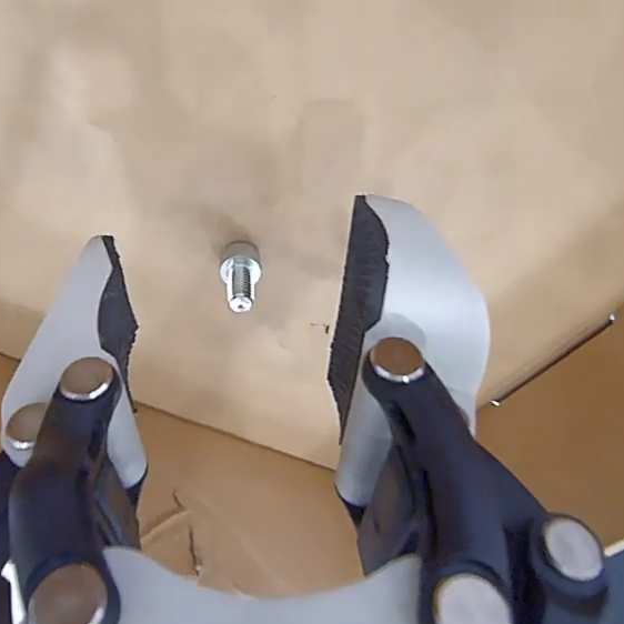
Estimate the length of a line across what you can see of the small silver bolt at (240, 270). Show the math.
Physical size ≈ 2.1 cm
Edges: (240, 241), (240, 312)
Size in pixels = 312 - 241 = 71 px
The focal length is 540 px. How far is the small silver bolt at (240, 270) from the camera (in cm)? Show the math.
Distance = focal length * physical size / size in pixels = 540 * 2.1 / 71 = 16.0 cm
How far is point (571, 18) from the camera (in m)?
0.123
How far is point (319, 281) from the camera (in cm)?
17.0
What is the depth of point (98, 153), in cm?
13.9
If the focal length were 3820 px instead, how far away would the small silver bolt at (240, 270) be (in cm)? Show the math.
Distance = focal length * physical size / size in pixels = 3820 * 2.1 / 71 = 113.0 cm
